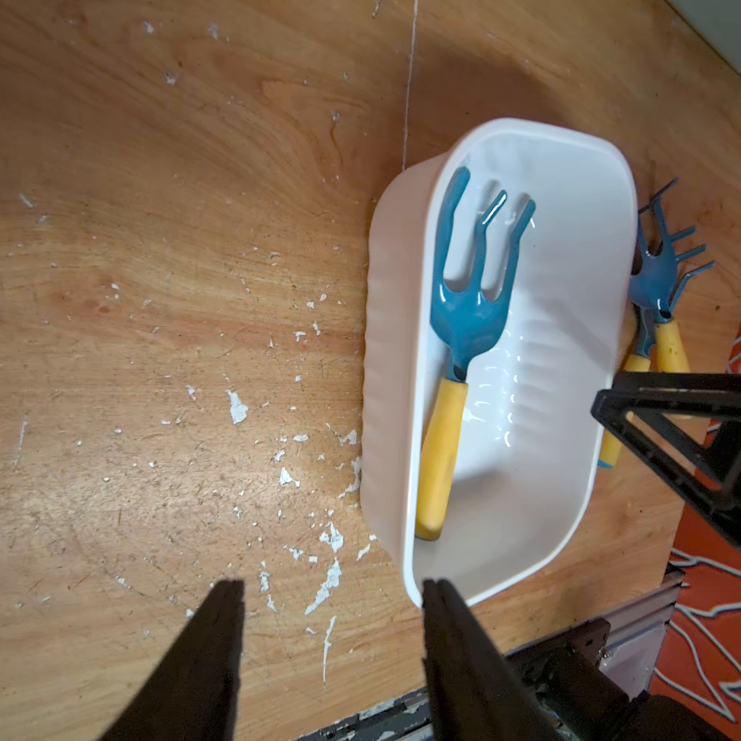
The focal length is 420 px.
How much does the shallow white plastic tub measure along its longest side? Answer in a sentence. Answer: From one end to the other, the shallow white plastic tub is roughly 0.247 meters.
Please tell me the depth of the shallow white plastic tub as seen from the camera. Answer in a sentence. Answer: From where the picture was taken, the shallow white plastic tub is about 0.313 meters away.
